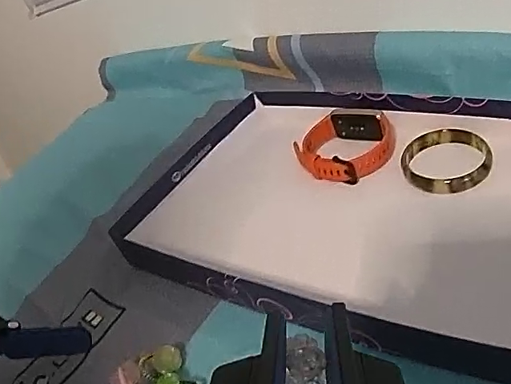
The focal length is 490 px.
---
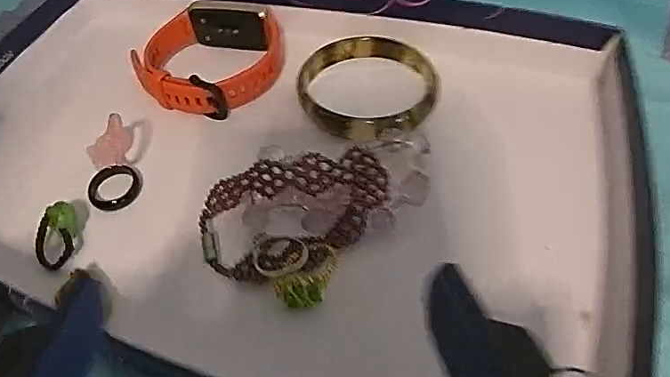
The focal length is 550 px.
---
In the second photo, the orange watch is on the left.
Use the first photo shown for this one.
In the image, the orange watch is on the right.
